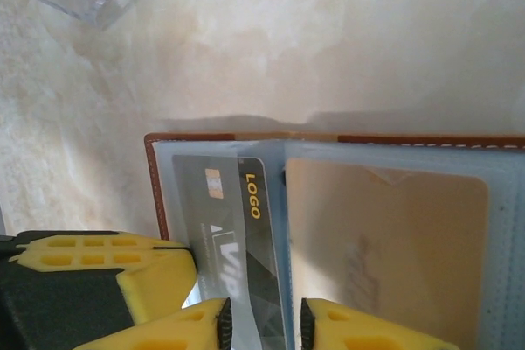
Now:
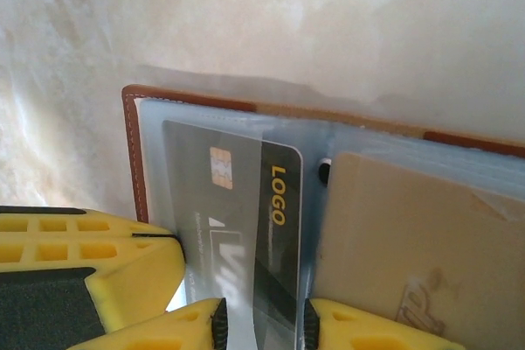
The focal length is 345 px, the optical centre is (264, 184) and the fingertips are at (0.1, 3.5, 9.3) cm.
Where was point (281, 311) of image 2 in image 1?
[268, 290]
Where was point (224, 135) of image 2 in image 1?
[212, 158]
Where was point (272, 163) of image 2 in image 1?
[245, 172]
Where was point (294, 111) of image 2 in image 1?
[260, 135]
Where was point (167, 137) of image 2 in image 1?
[176, 168]
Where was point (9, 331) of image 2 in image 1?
[63, 314]
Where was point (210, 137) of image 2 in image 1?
[204, 162]
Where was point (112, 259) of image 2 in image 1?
[137, 263]
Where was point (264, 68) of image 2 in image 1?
[242, 106]
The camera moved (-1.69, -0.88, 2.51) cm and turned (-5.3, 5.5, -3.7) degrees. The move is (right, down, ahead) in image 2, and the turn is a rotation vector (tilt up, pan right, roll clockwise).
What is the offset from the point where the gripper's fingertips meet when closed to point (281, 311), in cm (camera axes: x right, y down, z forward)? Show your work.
Match in image 1: (268, 290)
Lens distortion: small
Without the rotation = (268, 290) rotated by (5.3, -5.5, 3.7) degrees = (229, 255)
Disparity in y = 255 - 311 = -56 px
Pixels from centre = 255 - 184 = 71 px
Depth = (focal length * move down - pixels from centre * move ahead) / disparity = (345 * (-0.88) - 71 * 2.51) / (-56) = (-303.6 - 178.21) / (-56) = -481.81 / (-56) = 8.6 cm
Right of the camera = (x - centre x) * depth / focal length = (281 - 264) * 8.6 / 345 = 0.4 cm
Down from the camera = (y - centre y) * depth / focal length = (311 - 184) * 8.6 / 345 = 3.2 cm
From the fingertips = (right, down, depth) - fingertips = (0.4, 3.2, 8.6) - (0.1, 3.5, 9.3) = (0.3, -0.3, -0.7) cm
If I closed now, would that point be between the fingertips? yes
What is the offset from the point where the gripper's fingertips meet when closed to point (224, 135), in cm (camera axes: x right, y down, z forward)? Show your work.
Match in image 1: (212, 158)
Lens distortion: small
Without the rotation = (212, 158) rotated by (5.3, -5.5, 3.7) degrees = (180, 120)
Disparity in x = 180 - 224 = -44 px
Pixels from centre = 180 - 264 = -84 px
Depth = (focal length * move right - pixels from centre * move ahead) / disparity = (345 * (-1.69) - (-84) * 2.51) / (-44) = (-583.05 - (-210.84)) / (-44) = -372.21 / (-44) = 8.5 cm
Right of the camera = (x - centre x) * depth / focal length = (224 - 264) * 8.5 / 345 = -1.0 cm
Down from the camera = (y - centre y) * depth / focal length = (135 - 184) * 8.5 / 345 = -1.2 cm
From the fingertips = (right, down, depth) - fingertips = (-1.0, -1.2, 8.5) - (0.1, 3.5, 9.3) = (-1.1, -4.7, -0.8) cm
If I closed now, would that point be between the fingertips? no
